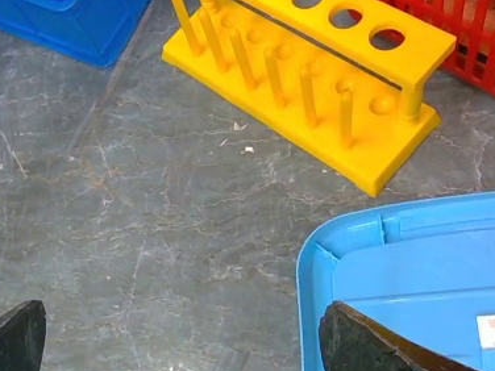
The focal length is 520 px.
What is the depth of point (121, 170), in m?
0.453
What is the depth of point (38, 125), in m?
0.497
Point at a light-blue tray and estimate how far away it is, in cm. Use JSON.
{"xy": [433, 265], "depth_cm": 34.4}
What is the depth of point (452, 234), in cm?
34.6
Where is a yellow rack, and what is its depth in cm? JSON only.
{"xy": [361, 123], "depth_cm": 38.6}
